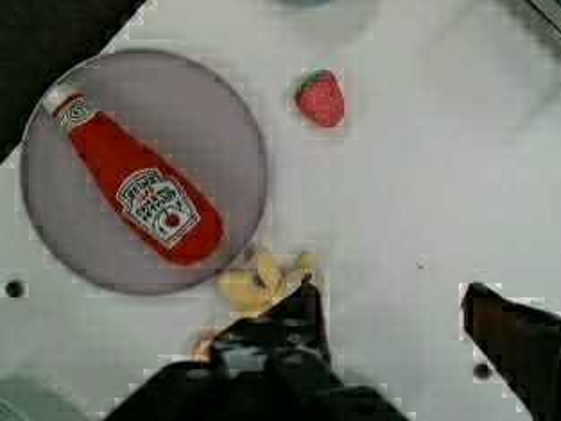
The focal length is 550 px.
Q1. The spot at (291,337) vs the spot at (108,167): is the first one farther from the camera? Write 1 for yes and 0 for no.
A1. 0

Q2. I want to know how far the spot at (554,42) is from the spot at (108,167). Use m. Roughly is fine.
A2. Measured point to point, the spot at (554,42) and the spot at (108,167) are 0.49 m apart.

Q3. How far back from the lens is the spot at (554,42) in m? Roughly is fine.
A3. The spot at (554,42) appears at a camera distance of 0.60 m.

